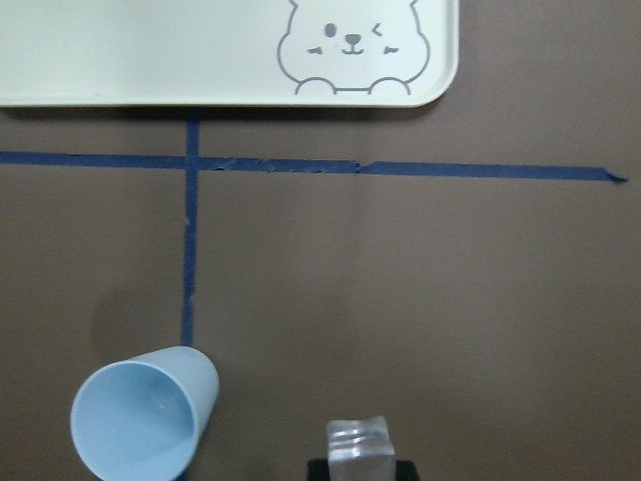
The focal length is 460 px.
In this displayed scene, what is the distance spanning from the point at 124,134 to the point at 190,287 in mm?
128

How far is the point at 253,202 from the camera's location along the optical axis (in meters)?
0.351

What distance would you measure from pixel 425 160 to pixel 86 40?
0.277m

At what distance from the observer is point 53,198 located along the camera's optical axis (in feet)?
1.186

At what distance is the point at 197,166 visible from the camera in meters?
0.354

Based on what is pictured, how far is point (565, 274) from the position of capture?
33.6 cm

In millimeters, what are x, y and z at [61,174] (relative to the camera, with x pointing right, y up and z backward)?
(-203, 50, -361)

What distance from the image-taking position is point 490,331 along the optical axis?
0.340 meters

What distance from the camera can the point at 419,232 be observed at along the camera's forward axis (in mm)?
343

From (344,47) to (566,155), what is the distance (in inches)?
7.13

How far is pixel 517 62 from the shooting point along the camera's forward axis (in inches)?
13.31

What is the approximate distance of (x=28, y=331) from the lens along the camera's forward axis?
364 mm

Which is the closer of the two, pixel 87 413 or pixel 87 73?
pixel 87 413

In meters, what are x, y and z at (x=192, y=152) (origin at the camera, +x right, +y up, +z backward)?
(-0.098, 0.066, -0.354)

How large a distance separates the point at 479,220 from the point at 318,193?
0.120 meters

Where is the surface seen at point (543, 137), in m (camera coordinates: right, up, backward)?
(0.161, 0.074, -0.337)

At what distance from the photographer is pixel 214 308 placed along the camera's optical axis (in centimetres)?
35.3

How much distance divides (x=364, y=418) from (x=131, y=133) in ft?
0.916

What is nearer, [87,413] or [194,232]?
[87,413]

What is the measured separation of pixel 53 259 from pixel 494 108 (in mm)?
355
